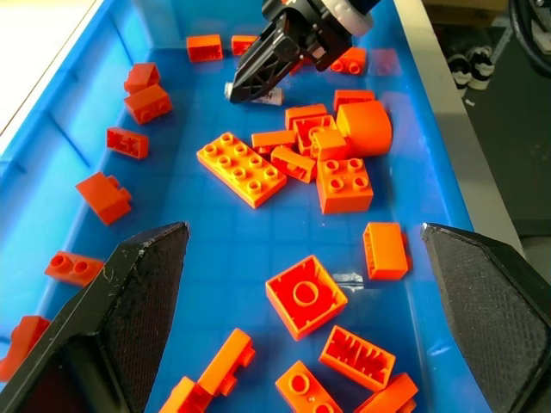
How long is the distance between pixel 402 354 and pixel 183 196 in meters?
0.157

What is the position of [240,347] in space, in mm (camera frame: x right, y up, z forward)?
(-16, -65, 158)

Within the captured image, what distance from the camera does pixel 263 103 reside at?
27.2 centimetres

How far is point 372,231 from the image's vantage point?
0.192m

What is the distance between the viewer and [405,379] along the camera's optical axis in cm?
15.1

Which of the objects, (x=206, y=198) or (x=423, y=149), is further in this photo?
(x=206, y=198)

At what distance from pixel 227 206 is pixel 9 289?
119mm

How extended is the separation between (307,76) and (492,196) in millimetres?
174

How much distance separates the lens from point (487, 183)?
0.236 m

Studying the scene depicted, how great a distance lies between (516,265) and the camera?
6.8 cm

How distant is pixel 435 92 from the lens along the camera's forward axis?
0.293m

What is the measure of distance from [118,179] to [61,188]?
3.7 cm

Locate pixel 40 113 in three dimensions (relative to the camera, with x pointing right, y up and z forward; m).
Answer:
(-0.130, 0.053, 0.186)

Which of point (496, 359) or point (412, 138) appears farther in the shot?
point (412, 138)

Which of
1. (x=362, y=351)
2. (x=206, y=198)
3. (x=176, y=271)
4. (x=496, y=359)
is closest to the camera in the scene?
(x=496, y=359)

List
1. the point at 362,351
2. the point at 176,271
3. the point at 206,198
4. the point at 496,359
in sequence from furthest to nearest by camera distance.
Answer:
the point at 206,198
the point at 362,351
the point at 176,271
the point at 496,359

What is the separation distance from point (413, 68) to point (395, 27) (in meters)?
0.052

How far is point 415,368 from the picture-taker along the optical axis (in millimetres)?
165

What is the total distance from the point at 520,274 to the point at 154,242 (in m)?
0.076

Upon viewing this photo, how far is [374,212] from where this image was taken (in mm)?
216

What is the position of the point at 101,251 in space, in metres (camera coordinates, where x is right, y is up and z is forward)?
(-0.103, -0.025, 0.199)

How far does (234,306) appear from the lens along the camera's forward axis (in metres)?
0.183

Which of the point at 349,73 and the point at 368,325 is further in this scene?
the point at 349,73
